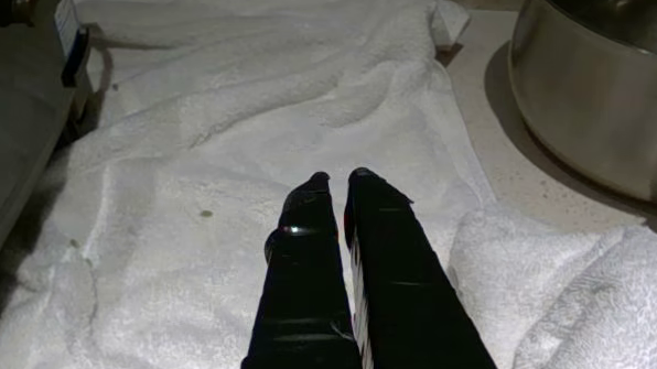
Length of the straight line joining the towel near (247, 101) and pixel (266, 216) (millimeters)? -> 117 mm
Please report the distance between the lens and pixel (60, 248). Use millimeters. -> 402 mm
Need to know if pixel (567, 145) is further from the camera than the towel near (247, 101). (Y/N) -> N
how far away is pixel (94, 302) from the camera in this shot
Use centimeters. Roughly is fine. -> 38 cm
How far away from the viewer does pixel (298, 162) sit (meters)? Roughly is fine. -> 0.48 m
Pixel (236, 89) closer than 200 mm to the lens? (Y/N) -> N
